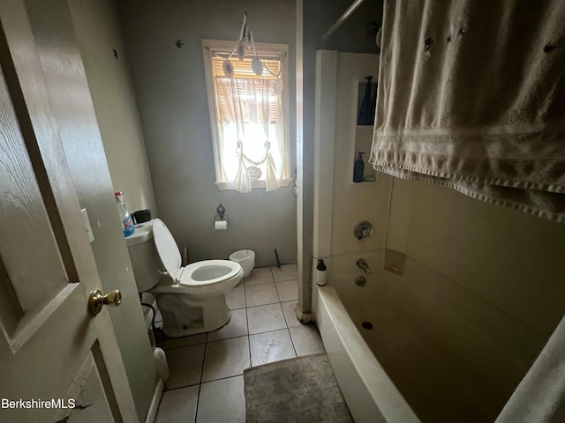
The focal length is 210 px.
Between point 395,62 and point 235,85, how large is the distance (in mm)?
1503

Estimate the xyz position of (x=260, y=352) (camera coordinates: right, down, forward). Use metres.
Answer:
(-0.15, 0.98, 1.49)

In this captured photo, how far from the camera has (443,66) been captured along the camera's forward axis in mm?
681

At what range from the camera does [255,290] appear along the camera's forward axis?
2145 mm

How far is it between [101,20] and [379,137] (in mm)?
1892

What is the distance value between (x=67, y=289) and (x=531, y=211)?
1.11 metres

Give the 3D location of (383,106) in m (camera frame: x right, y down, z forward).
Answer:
(0.46, -0.48, 0.98)

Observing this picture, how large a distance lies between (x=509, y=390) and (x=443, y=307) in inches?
16.4

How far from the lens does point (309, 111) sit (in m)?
1.31

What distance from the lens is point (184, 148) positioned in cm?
204

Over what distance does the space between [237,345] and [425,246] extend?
4.90 feet

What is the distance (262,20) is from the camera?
189cm

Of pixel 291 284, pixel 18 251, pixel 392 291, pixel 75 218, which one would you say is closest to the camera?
pixel 18 251

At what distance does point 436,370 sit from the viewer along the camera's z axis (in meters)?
1.19

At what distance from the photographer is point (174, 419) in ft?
3.73

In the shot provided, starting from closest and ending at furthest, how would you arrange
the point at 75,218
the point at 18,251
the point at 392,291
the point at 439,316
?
the point at 18,251 → the point at 75,218 → the point at 439,316 → the point at 392,291

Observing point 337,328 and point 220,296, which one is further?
point 220,296

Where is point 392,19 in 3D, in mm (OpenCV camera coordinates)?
(441, -771, 861)

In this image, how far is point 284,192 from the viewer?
233 cm

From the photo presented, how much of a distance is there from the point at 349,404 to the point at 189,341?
1.15 metres

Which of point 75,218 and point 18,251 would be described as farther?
point 75,218

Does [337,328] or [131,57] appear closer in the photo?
[337,328]

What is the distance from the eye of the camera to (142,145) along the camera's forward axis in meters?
1.90
